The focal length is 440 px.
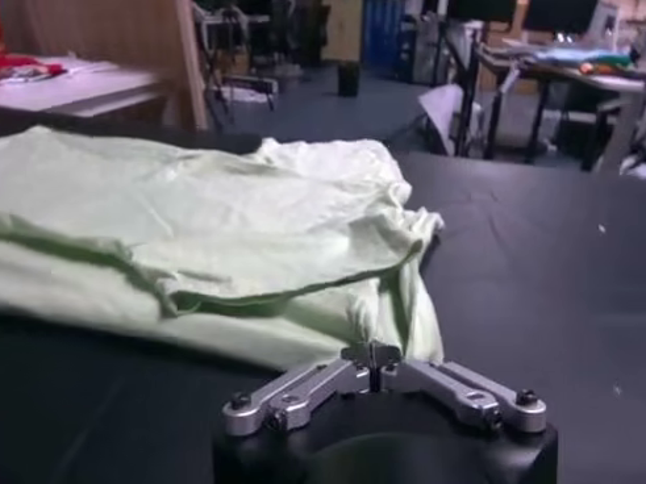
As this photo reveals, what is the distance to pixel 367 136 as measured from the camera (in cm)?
363.5

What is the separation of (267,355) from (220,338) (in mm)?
31

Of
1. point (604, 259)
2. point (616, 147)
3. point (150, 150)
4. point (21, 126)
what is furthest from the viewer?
point (616, 147)

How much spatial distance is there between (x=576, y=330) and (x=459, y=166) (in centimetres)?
30.5

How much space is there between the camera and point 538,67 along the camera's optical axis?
5.614ft

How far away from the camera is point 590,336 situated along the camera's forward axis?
26.5 cm

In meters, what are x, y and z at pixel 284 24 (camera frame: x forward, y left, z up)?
(6.239, 0.534, 3.094)

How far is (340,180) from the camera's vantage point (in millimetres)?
462

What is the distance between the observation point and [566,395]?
0.735ft

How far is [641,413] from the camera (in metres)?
0.212

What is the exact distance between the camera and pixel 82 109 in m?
0.932

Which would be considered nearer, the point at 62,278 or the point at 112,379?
the point at 112,379

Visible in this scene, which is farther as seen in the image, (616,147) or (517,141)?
(517,141)

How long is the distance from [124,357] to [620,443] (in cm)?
26.6

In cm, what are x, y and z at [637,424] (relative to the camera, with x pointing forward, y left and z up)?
(20.7, -16.0, -9.2)

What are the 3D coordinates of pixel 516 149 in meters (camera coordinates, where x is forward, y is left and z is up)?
(3.243, -1.484, 0.710)

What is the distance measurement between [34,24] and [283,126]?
2459 millimetres

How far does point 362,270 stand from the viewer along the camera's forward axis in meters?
0.291

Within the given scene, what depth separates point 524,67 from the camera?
1.846 meters

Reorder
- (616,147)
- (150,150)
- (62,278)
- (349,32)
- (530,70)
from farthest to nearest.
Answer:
(349,32) → (530,70) → (616,147) → (150,150) → (62,278)

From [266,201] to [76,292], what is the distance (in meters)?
0.179

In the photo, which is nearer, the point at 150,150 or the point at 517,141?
the point at 150,150

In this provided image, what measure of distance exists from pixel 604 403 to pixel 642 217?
0.285 meters
